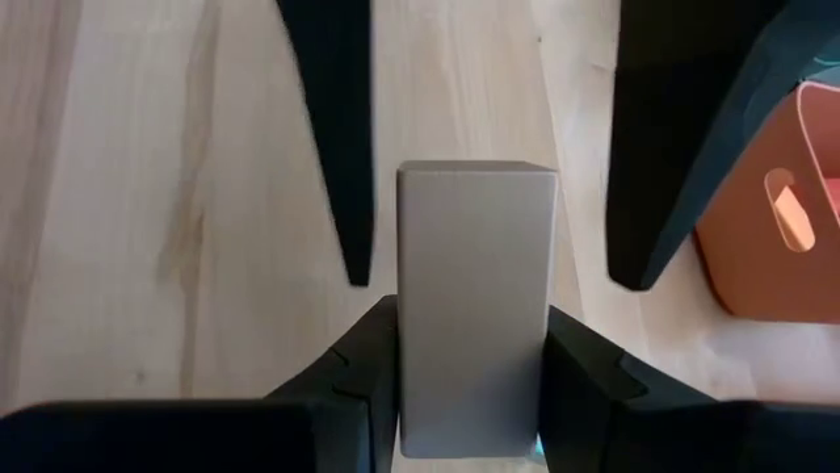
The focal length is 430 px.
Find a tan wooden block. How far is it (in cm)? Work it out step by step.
Location: (473, 263)
Opposite edges: (398, 309), (547, 309)
Apparent size = 547 − 398 = 149 px
Actual size ≈ 2.9 cm
Distance from the camera = focal length × actual size / apparent size = 430 × 2.9 / 149 = 8.4 cm
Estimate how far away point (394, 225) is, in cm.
19.6
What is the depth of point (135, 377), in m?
0.139
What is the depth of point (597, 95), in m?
0.290
